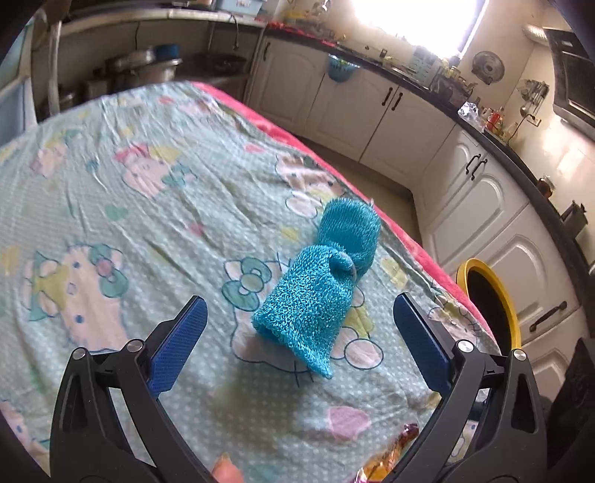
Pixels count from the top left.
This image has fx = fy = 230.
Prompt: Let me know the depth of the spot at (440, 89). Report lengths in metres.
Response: 1.207 m

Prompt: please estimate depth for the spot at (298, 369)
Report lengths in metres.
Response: 0.137 m

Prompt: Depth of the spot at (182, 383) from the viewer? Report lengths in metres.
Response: 0.106 m

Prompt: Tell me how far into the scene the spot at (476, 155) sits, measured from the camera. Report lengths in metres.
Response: 0.790 m

